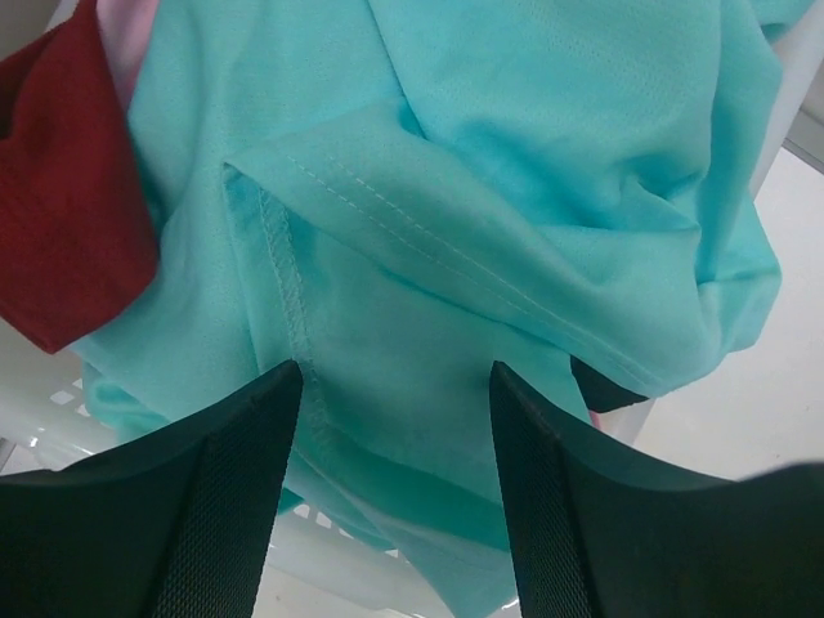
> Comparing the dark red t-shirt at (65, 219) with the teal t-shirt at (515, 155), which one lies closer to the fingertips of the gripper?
the teal t-shirt
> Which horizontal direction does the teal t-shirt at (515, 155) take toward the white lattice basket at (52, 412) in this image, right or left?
left
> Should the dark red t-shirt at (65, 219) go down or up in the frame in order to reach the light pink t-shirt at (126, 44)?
up
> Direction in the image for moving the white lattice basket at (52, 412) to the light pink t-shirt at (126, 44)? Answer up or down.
up
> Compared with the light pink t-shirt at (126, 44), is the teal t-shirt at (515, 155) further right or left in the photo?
right
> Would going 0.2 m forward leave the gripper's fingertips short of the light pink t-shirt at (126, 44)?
no
